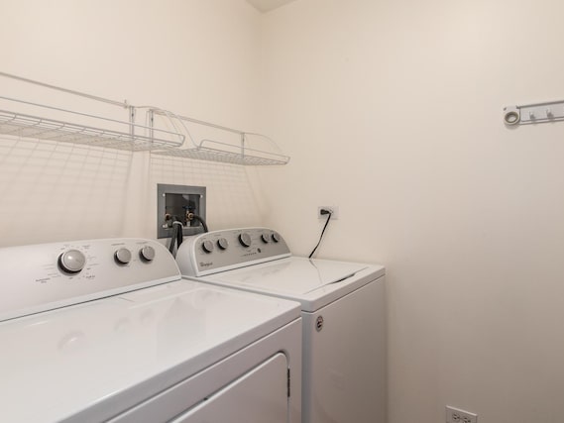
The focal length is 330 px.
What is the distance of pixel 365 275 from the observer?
1.36 metres

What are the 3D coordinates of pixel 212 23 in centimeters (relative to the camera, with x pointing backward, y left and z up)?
(-176, 37, 100)

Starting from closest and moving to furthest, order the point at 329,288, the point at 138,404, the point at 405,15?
the point at 138,404
the point at 329,288
the point at 405,15

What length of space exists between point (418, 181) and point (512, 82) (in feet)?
1.72

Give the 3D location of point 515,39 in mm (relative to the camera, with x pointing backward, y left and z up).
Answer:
(-1340, -940, 694)

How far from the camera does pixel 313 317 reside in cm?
97

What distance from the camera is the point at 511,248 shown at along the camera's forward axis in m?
1.35

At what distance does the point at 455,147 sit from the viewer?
147 cm

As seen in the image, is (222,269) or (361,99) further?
(361,99)

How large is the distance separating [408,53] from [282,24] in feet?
2.74

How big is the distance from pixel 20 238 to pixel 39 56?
60 cm

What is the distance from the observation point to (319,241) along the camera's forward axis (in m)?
1.84

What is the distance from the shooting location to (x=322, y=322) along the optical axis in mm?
1016

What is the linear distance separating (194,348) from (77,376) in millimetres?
202

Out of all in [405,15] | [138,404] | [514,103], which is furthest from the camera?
[405,15]

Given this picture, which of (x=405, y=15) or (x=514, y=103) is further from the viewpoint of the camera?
(x=405, y=15)

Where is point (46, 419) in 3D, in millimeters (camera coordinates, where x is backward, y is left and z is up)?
(-440, 318, -280)

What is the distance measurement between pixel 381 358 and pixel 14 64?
70.6 inches

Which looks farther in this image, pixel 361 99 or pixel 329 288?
pixel 361 99

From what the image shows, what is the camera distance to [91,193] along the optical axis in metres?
1.24

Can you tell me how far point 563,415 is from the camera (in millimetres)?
1266

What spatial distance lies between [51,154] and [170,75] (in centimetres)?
65

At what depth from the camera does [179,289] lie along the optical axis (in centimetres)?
114
